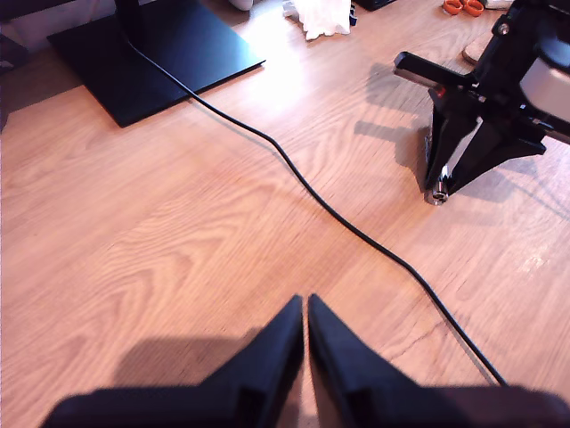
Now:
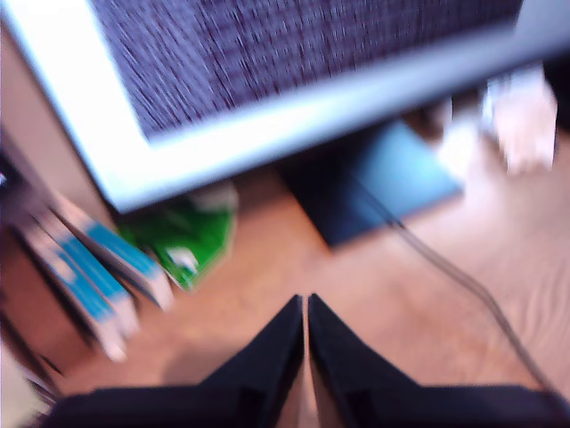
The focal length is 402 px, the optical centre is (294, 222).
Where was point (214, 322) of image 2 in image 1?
out of view
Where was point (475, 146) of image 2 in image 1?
[280, 22]
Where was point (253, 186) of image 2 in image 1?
[30, 72]
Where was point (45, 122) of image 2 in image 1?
out of view
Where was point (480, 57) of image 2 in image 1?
out of view
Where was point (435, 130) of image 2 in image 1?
[240, 8]
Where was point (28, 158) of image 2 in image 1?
out of view
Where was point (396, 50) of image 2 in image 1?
out of view
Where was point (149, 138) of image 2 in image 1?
out of view
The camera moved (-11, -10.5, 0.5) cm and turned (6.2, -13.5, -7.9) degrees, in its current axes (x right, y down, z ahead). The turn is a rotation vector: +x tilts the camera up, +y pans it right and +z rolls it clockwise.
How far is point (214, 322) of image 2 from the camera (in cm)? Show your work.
Match in image 1: out of view, so can't triangulate
Depth ≈ 41.4 cm
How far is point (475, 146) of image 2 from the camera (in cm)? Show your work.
Match in image 1: (280, 22)
Lens distortion: small
Without the rotation = (280, 22) rotated by (-6.2, 13.5, 7.9) degrees = (399, 76)
Shift in x = 399 − 475 = -76 px
Pixels from centre = 399 − 294 = 105 px
Depth = (focal length × move right − pixels from centre × move ahead) ÷ shift = (402 × (-11) − 105 × 0.5) ÷ (-76) = (-4422 − 52.5) ÷ (-76) = -4474.5 ÷ (-76) = 58.9 cm
